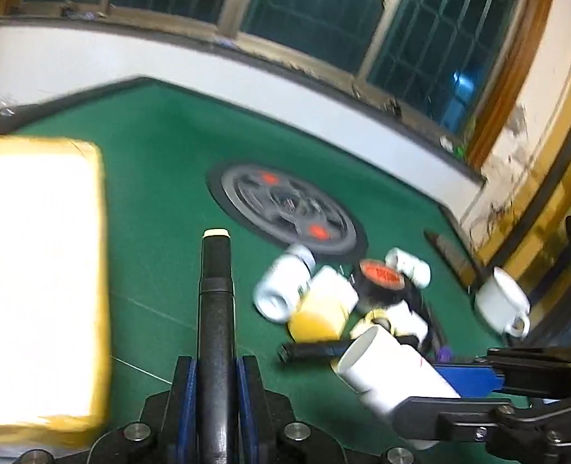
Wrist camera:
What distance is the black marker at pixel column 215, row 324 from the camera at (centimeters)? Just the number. 13.1
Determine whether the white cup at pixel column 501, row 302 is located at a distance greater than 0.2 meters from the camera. yes
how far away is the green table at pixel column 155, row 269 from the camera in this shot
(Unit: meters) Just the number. 0.279
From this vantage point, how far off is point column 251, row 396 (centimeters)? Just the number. 9.4
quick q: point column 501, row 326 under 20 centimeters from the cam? no
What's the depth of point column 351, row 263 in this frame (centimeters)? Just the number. 40.8
